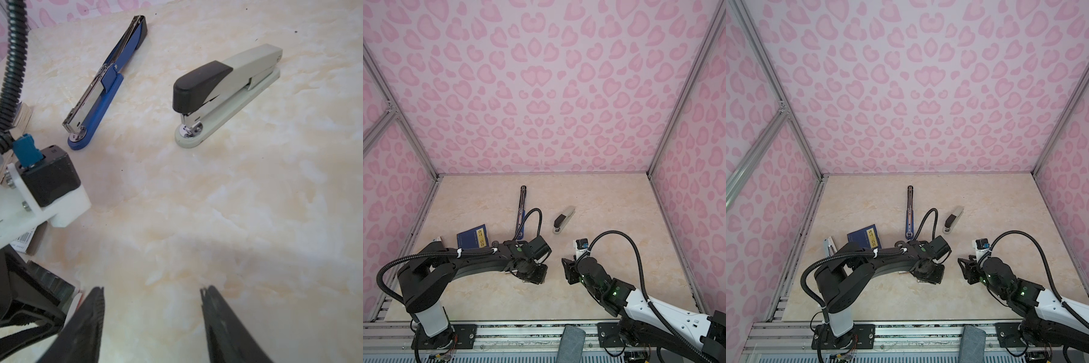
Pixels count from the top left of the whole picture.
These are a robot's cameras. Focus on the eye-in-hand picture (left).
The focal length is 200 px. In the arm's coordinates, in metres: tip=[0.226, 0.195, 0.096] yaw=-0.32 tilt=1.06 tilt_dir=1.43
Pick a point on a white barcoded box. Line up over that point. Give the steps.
White barcoded box: pixel (25, 244)
Spot straight below the gripper: (183, 307)
Offset right in the picture ≈ -0.174 m
Offset up in the picture ≈ 0.061 m
Picture right, in the arm's axes = (cos(yaw), sin(yaw)) = (cos(-0.32), sin(-0.32)) = (0.949, -0.315)
Picture up, in the arm's axes = (-sin(yaw), cos(yaw)) = (0.315, 0.949)
Move = offset right * picture right + offset up * picture up = -0.174 * (0.949, -0.315) + 0.061 * (0.315, 0.949) = (-0.146, 0.113) m
Target = tip + move = (0.226, 0.195) + (-0.146, 0.113) = (0.080, 0.308) m
Length of the move = sqrt((-0.146)^2 + 0.113^2) = 0.185 m
Lined up before moving (within 0.02 m)? 0.185 >= 0.02, so no
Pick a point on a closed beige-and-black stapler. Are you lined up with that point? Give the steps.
Closed beige-and-black stapler: pixel (224, 94)
Spot straight below the gripper: (183, 307)
Offset right in the picture ≈ 0.070 m
Offset up in the picture ≈ 0.191 m
Picture right, in the arm's axes = (cos(yaw), sin(yaw)) = (cos(-0.32), sin(-0.32)) = (0.949, -0.315)
Picture up, in the arm's axes = (-sin(yaw), cos(yaw)) = (0.315, 0.949)
Move = offset right * picture right + offset up * picture up = 0.070 * (0.949, -0.315) + 0.191 * (0.315, 0.949) = (0.127, 0.159) m
Target = tip + move = (0.226, 0.195) + (0.127, 0.159) = (0.353, 0.354) m
Length of the move = sqrt(0.127^2 + 0.159^2) = 0.203 m
Lined up (within 0.02 m)? 0.203 >= 0.02, so no
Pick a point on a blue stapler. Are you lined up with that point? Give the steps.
Blue stapler: pixel (105, 85)
Spot straight below the gripper: (183, 307)
Offset right in the picture ≈ -0.097 m
Offset up in the picture ≈ 0.293 m
Picture right, in the arm's axes = (cos(yaw), sin(yaw)) = (cos(-0.32), sin(-0.32)) = (0.949, -0.315)
Picture up, in the arm's axes = (-sin(yaw), cos(yaw)) = (0.315, 0.949)
Move = offset right * picture right + offset up * picture up = -0.097 * (0.949, -0.315) + 0.293 * (0.315, 0.949) = (0.000, 0.309) m
Target = tip + move = (0.226, 0.195) + (0.000, 0.309) = (0.226, 0.504) m
Length of the move = sqrt(0.000^2 + 0.309^2) = 0.309 m
Lined up (within 0.02 m)? 0.309 >= 0.02, so no
